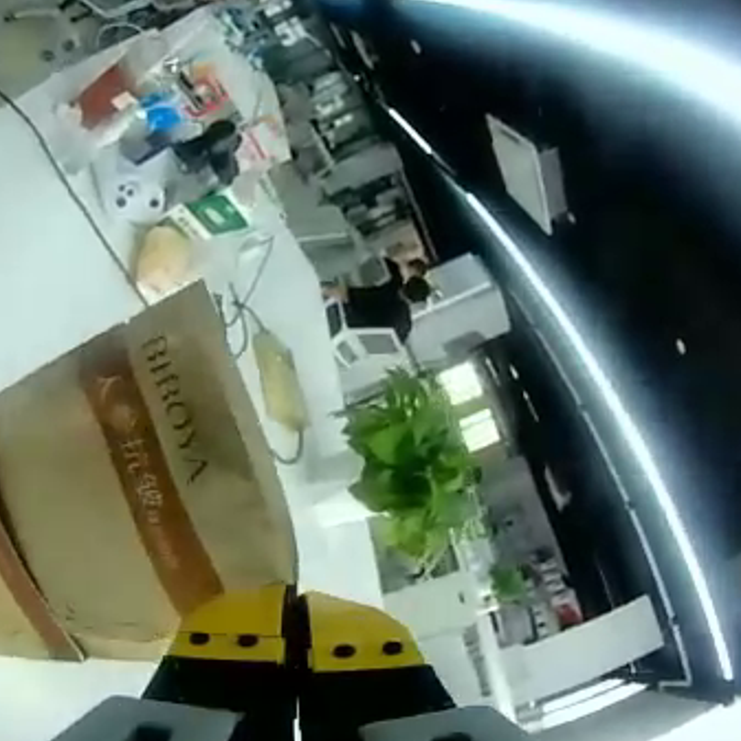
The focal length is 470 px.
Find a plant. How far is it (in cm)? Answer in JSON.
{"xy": [418, 478], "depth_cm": 77.3}
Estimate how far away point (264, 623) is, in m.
0.087
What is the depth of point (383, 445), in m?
0.753
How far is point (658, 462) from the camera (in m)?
3.085
